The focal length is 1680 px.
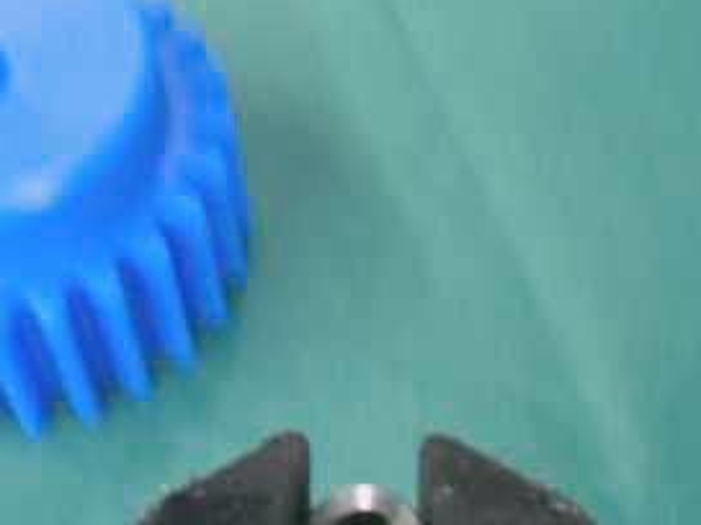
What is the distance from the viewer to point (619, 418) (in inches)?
10.53

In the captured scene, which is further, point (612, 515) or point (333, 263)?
point (333, 263)

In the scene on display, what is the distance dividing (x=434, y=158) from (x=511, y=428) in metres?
0.058

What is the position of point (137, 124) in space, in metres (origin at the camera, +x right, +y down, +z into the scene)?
(-0.032, -0.021, 0.256)

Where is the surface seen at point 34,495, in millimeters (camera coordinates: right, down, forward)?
(-51, 37, 267)

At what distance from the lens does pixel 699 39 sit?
31.4 centimetres

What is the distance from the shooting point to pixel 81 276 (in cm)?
25.4

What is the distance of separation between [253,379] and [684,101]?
0.095 metres

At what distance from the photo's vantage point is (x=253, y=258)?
0.292 meters

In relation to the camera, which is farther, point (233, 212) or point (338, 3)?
point (338, 3)

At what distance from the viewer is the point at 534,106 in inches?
12.11

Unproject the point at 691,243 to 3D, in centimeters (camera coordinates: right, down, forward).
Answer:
(5.8, -0.3, 28.7)

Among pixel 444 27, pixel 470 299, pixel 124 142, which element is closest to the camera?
pixel 124 142

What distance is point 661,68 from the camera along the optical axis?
31.1 centimetres

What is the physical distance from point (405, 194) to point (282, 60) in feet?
0.132

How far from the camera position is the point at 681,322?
0.910ft

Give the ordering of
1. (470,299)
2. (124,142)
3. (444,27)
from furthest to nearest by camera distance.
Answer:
(444,27) > (470,299) > (124,142)

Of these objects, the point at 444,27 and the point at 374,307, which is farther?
the point at 444,27

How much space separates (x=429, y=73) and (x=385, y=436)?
0.078 metres

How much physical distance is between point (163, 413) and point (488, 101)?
0.085m

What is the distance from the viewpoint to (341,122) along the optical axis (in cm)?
30.9

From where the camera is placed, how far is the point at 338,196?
0.979ft

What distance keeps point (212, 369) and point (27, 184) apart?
0.049 m
